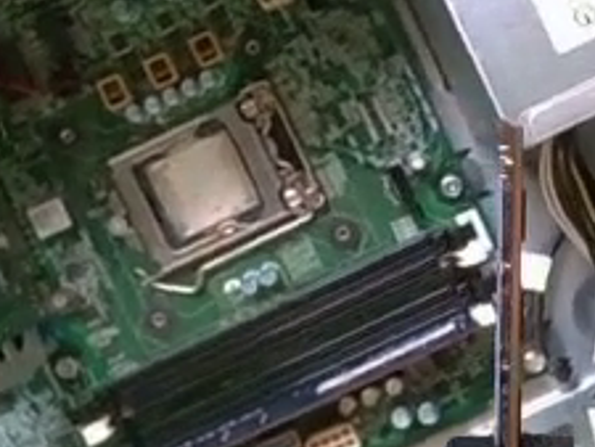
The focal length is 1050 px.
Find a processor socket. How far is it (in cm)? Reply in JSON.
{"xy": [218, 186], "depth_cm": 38.0}
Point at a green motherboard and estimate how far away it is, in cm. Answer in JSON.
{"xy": [141, 125], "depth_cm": 38.1}
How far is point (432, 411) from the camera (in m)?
0.385
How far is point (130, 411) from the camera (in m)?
0.382
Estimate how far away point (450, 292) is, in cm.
38.2
